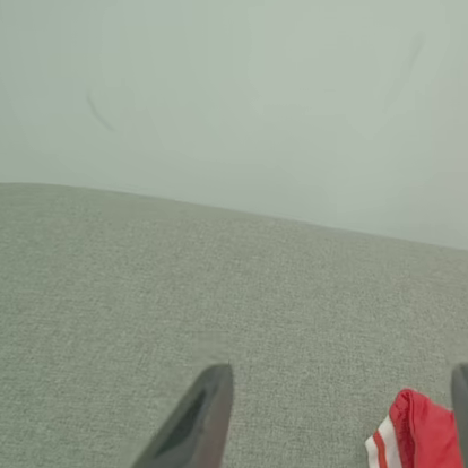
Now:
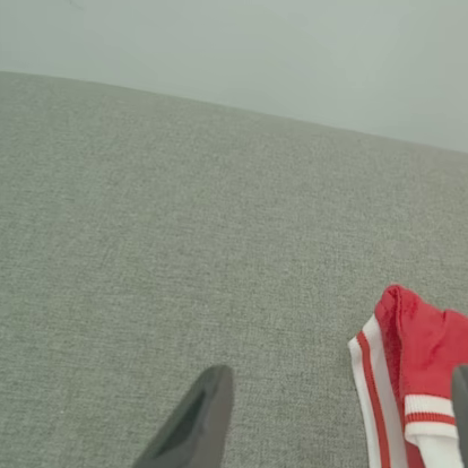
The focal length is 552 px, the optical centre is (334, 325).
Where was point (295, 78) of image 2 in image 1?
[304, 182]
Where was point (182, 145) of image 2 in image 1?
[206, 252]
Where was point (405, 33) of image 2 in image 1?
[404, 142]
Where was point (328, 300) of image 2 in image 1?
[343, 399]
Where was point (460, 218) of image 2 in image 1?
[462, 316]
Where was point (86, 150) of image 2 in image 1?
[119, 260]
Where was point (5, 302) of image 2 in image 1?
[49, 406]
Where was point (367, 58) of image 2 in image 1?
[370, 164]
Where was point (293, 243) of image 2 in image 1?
[309, 345]
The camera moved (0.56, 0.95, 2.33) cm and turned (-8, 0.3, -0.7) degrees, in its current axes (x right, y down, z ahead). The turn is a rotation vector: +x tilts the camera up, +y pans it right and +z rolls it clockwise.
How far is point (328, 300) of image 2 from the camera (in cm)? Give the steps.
Same point in image 1: (343, 399)
Lens distortion: small
Without the rotation = (343, 399) rotated by (8, -0.3, 0.7) degrees = (340, 322)
Parallax in y = 322 - 300 = 22 px
Pixels from centre = 322 - 325 = -3 px
Depth = (focal length * move down - pixels from centre * move ahead) / parallax = (552 * 0.95 - (-3) * 2.33) / 22 = (524.4 - (-6.99)) / 22 = 531.39 / 22 = 24.2 cm
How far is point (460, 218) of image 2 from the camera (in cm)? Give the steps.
Same point in image 1: (462, 316)
Lens distortion: small
Without the rotation = (462, 316) rotated by (8, -0.3, 0.7) degrees = (461, 240)
Parallax in y = 240 - 218 = 22 px
Pixels from centre = 240 - 325 = -85 px
Depth = (focal length * move down - pixels from centre * move ahead) / parallax = (552 * 0.95 - (-85) * 2.33) / 22 = (524.4 - (-198.05)) / 22 = 722.45 / 22 = 32.8 cm
